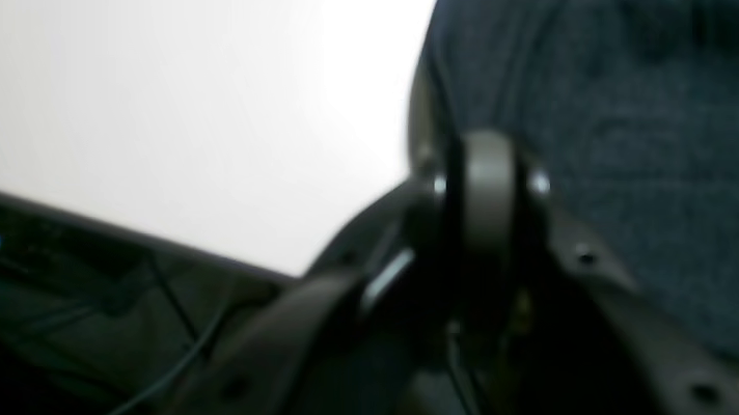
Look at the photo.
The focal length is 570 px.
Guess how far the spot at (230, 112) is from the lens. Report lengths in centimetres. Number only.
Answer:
13.1
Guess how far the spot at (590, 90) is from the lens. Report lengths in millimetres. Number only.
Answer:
136
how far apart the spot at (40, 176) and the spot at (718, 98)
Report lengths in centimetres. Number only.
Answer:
15.9
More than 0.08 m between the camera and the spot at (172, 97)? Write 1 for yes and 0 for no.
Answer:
1
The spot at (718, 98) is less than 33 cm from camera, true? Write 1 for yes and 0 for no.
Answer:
1
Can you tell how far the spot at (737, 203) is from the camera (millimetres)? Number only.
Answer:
127
